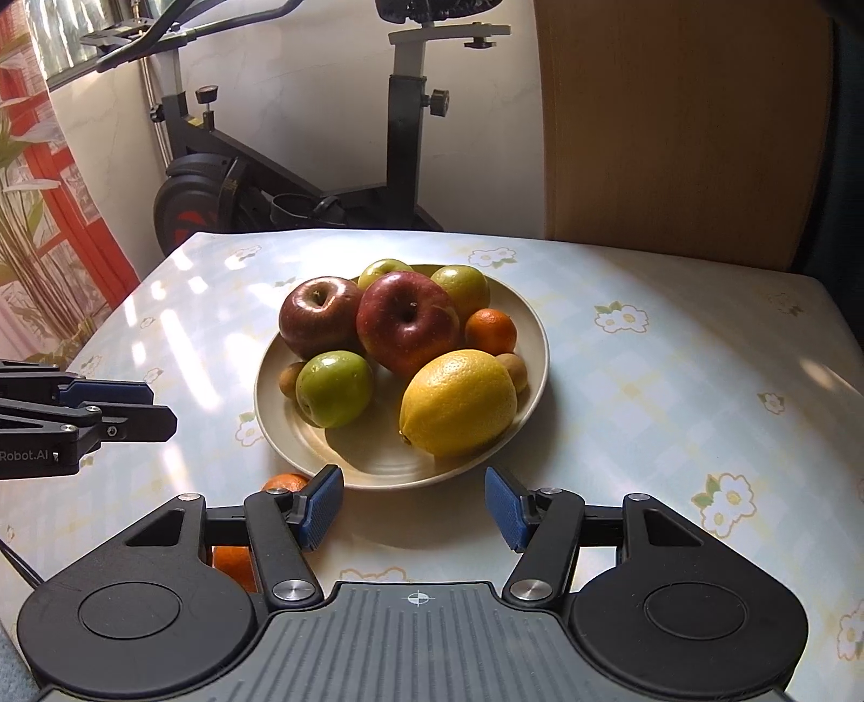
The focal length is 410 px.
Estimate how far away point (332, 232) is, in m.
0.469
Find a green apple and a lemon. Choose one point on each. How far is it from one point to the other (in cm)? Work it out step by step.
Green apple: at (335, 389), depth ≈ 23.2 cm
Lemon: at (458, 403), depth ≈ 19.5 cm
Difference in the image plane ≈ 6.7 cm
Depth difference = 23.2 − 19.5 = 3.7 cm
Distance = √(difference in the image plane² + depth difference²) = √(6.7² + 3.7²) = 7.7 cm
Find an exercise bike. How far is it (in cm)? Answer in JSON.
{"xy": [303, 184], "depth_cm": 79.9}
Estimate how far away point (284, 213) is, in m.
0.619
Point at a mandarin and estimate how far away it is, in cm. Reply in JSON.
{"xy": [490, 331], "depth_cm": 25.3}
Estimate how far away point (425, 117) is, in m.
0.870
